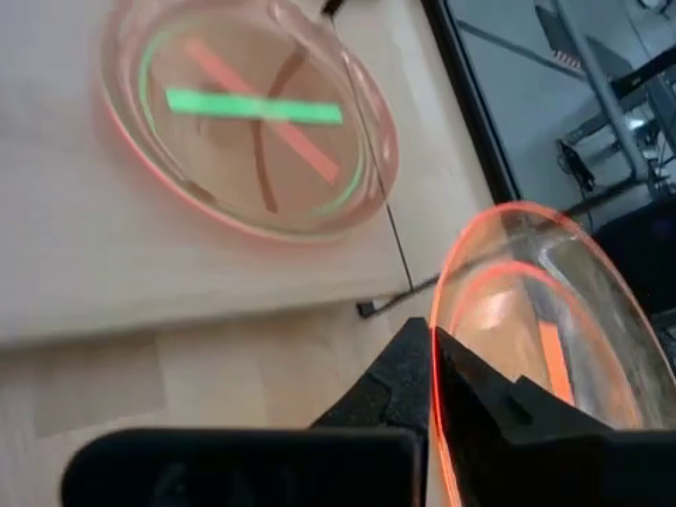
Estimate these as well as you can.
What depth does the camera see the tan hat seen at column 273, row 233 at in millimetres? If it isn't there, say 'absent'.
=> absent
